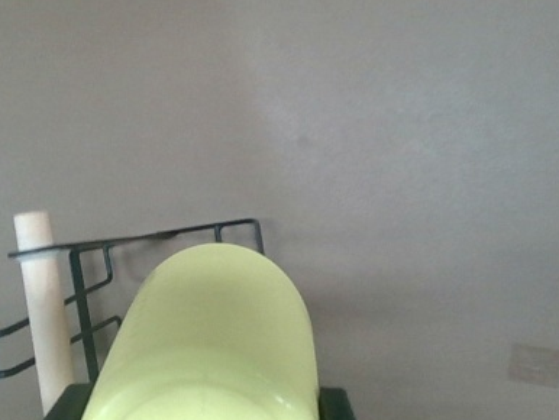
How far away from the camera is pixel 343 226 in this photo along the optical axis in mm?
368

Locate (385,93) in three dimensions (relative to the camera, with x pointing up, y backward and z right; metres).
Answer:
(0.075, -0.366, 0.068)

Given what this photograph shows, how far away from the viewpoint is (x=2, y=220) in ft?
1.28

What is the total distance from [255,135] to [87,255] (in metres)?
0.14

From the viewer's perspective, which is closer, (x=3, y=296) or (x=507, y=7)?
(x=507, y=7)

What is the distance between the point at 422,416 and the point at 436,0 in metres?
0.27

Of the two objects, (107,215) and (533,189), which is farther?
(107,215)

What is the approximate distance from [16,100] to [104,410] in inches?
12.88

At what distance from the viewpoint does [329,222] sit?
369 mm

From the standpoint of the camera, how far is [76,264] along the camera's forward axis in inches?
14.88

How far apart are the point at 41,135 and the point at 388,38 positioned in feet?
0.81

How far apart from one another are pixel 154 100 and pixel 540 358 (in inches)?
11.80

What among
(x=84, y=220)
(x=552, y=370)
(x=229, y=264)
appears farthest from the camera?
(x=84, y=220)

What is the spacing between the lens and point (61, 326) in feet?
0.68

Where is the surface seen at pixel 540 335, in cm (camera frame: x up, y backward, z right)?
(-7.8, -35.5, 16.1)

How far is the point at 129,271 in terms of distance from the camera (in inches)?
14.94

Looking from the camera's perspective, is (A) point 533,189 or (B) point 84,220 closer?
(A) point 533,189

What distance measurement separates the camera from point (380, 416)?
14.34 inches

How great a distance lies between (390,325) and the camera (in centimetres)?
36.4

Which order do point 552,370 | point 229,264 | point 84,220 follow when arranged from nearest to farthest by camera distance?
point 229,264 < point 552,370 < point 84,220

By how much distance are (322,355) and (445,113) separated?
0.17 meters

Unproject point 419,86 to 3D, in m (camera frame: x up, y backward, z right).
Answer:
(0.079, -0.364, 0.089)

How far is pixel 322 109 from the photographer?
370 millimetres
